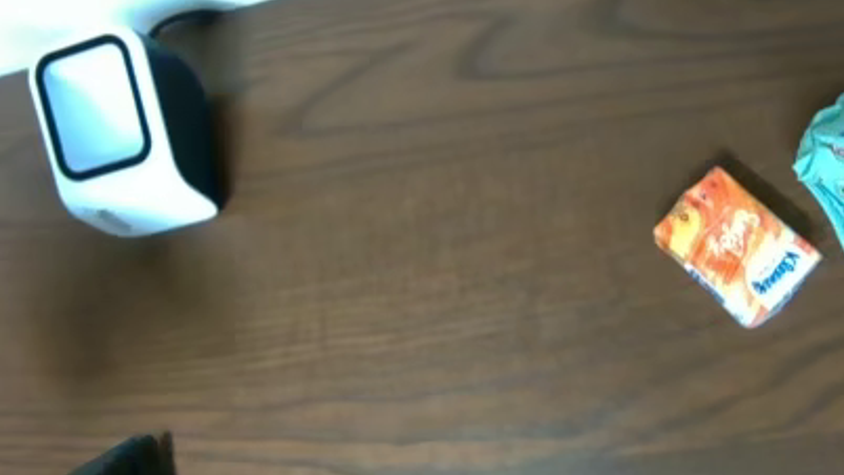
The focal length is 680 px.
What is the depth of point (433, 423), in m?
0.411
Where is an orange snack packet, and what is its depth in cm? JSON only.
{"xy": [721, 234], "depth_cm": 36.3}
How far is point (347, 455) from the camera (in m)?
0.420
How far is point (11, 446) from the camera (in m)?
0.483
